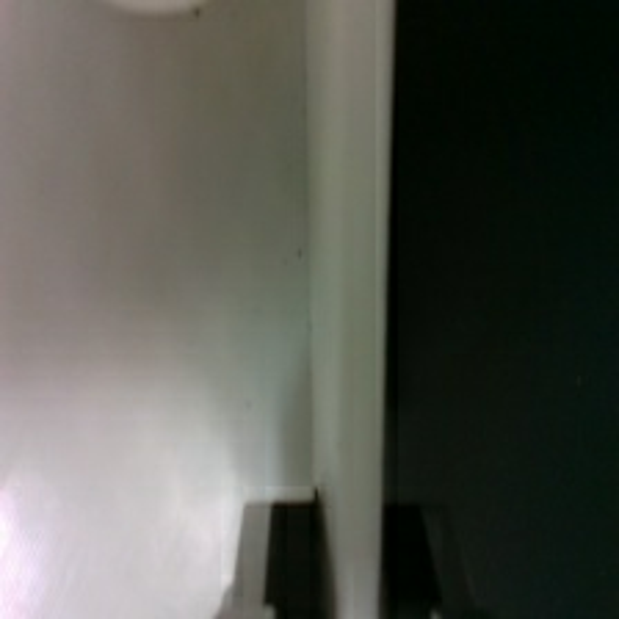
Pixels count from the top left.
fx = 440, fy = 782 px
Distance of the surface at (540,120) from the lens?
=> 0.117 meters
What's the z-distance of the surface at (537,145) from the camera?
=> 0.118 meters
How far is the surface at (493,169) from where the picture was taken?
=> 0.117 meters
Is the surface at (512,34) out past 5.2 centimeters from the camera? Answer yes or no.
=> yes
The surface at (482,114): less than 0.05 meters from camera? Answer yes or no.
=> no
